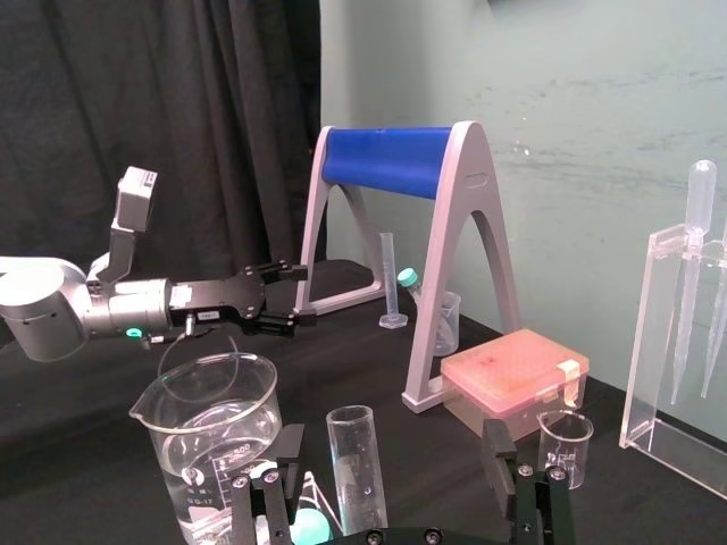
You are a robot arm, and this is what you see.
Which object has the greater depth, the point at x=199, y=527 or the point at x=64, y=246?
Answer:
the point at x=64, y=246
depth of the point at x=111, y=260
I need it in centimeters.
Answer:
40 centimetres
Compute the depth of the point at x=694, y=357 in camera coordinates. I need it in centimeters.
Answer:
60 centimetres
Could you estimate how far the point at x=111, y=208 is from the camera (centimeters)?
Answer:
118 centimetres
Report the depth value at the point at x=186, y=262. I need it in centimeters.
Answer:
127 centimetres
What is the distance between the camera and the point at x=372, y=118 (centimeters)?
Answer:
123 centimetres
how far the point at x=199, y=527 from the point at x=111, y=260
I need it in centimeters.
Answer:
25 centimetres
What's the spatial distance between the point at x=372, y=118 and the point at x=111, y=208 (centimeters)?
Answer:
74 centimetres
